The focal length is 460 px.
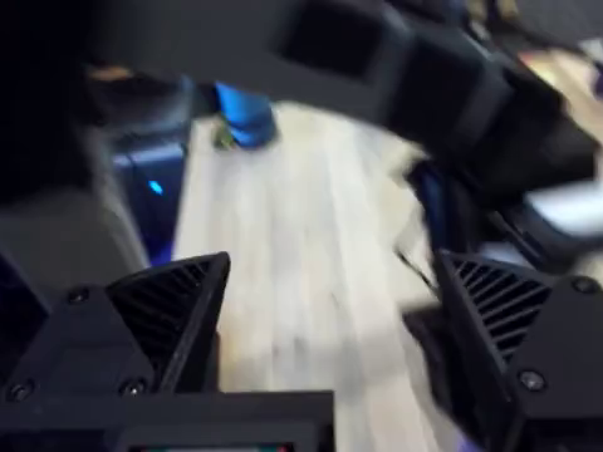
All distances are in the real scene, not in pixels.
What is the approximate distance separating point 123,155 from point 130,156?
0.025 metres

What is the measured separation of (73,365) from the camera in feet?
0.385

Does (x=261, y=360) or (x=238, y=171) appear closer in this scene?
(x=261, y=360)

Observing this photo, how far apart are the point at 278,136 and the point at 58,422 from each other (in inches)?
27.36

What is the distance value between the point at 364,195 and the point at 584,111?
36.5 cm

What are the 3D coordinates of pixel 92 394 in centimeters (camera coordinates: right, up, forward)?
(-4.8, -3.9, 10.9)

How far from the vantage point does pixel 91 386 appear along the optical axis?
111mm

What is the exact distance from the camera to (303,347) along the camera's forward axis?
1.645 ft

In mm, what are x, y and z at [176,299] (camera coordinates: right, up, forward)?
(-40, -24, 152)

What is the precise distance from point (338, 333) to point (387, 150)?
315 millimetres

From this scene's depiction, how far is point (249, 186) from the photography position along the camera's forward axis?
697 millimetres

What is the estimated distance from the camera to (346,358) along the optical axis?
483 millimetres

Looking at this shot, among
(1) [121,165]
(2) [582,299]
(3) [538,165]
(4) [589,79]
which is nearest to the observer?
(2) [582,299]

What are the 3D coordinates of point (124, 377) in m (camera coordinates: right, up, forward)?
(-0.042, -0.036, 0.113)

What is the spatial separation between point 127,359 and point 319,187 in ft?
1.832

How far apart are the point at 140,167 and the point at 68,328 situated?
51.79 inches

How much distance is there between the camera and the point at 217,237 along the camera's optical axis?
0.638 m

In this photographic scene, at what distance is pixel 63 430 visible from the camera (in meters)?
0.101

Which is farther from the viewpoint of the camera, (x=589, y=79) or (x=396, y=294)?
(x=589, y=79)

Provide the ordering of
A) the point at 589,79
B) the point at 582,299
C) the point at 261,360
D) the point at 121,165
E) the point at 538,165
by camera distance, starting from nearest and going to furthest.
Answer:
the point at 582,299
the point at 538,165
the point at 261,360
the point at 589,79
the point at 121,165

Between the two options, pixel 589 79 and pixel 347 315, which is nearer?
pixel 347 315

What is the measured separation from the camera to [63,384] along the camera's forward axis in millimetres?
112

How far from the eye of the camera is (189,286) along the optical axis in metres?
0.158
